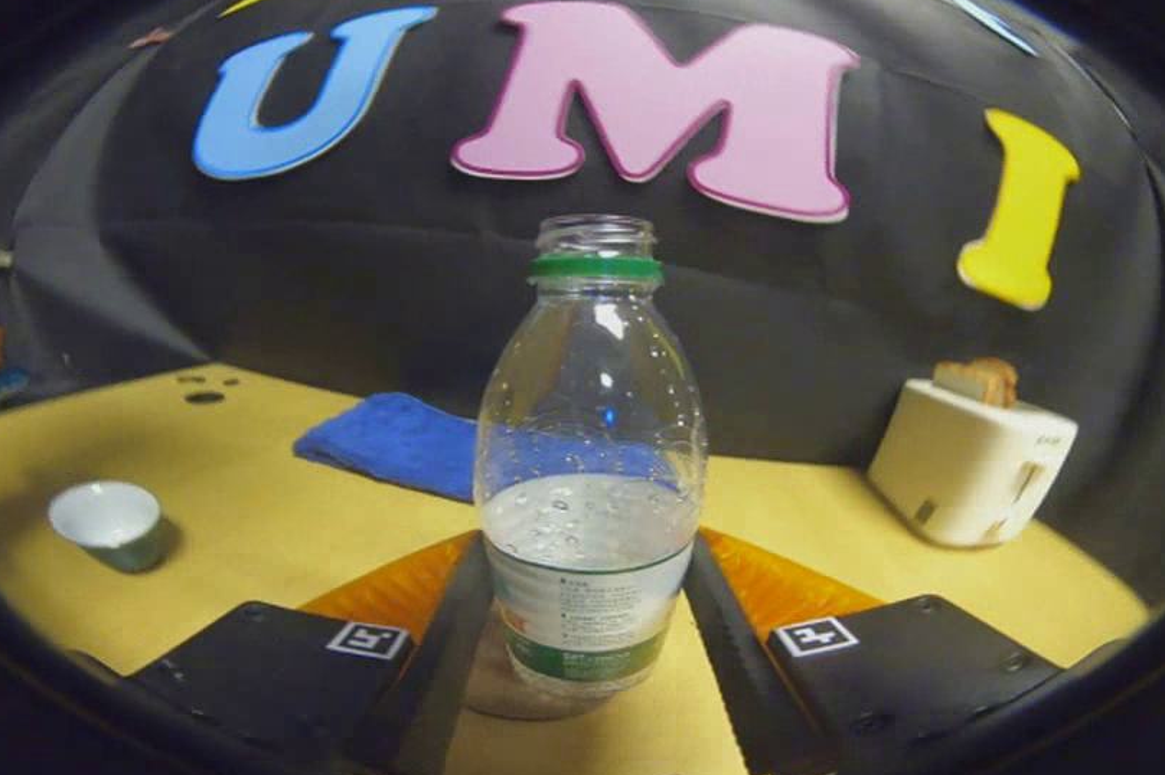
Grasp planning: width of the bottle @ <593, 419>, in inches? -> Approximately 2.3 inches.
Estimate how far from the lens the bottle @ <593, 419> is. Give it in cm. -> Around 10.8 centimetres.
